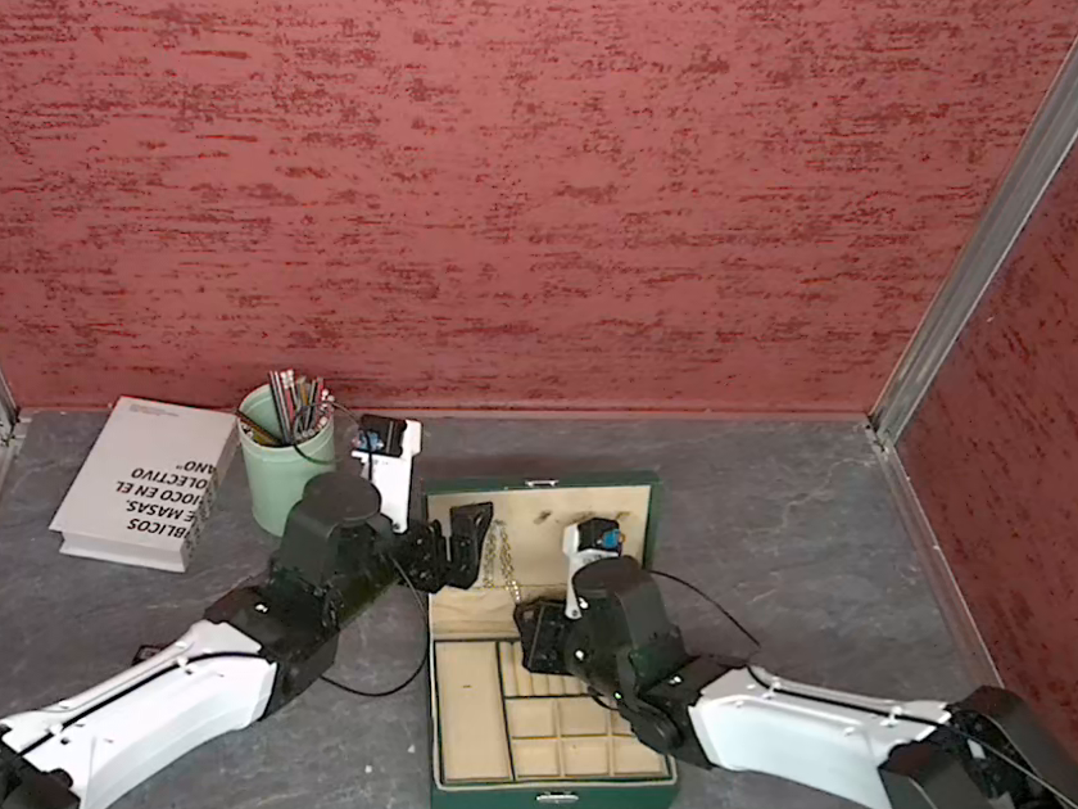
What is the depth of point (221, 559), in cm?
109.4
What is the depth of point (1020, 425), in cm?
101.8
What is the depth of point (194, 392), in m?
1.224
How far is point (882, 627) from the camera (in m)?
1.039
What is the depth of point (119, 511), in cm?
107.9
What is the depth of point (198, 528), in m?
1.090
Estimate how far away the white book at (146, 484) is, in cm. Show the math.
Opposite edges: (84, 462), (207, 507)
True size ~ 16.4 cm
Apparent size = sqrt((207 - 84)**2 + (507 - 462)**2) = 131 px
Focal length ~ 930 px
Depth = focal length * true size / apparent size = 930 * 16.4 / 131 = 116.4 cm
